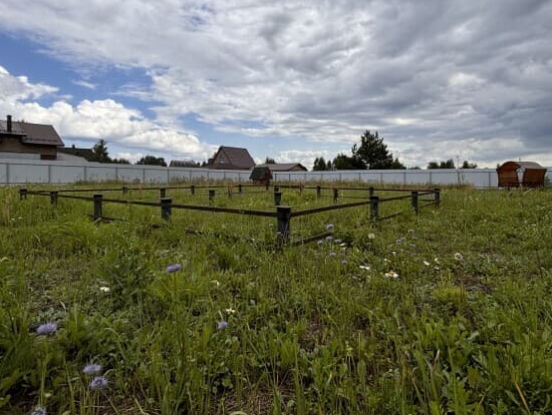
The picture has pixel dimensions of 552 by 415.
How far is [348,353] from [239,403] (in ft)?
2.10

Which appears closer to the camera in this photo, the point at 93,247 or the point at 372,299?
the point at 372,299

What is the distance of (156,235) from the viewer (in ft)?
15.4

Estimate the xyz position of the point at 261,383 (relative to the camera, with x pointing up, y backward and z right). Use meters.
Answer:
(-0.94, -1.87, -0.08)

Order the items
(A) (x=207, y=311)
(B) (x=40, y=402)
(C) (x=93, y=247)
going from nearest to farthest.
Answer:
1. (B) (x=40, y=402)
2. (A) (x=207, y=311)
3. (C) (x=93, y=247)

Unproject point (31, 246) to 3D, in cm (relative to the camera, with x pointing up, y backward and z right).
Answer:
(-48, -417, -307)

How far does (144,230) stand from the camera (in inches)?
198

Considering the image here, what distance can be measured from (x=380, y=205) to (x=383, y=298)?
754 cm

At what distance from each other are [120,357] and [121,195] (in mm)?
13148

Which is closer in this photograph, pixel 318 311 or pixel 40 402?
pixel 40 402

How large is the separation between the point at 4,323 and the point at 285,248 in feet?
8.59

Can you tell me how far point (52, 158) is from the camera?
122 feet

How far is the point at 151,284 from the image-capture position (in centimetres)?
261

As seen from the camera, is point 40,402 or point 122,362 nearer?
point 40,402

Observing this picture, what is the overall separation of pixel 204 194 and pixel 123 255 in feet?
40.7

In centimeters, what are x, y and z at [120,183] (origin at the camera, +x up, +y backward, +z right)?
(162, -2106, -1003)

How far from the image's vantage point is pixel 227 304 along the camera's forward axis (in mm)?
2553

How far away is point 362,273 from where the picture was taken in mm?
3342

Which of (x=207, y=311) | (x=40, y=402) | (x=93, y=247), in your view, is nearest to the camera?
(x=40, y=402)

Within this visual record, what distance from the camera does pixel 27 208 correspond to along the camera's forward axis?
22.1 feet

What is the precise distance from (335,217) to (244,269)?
3.66 metres

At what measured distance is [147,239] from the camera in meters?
4.35

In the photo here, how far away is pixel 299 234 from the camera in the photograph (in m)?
5.22
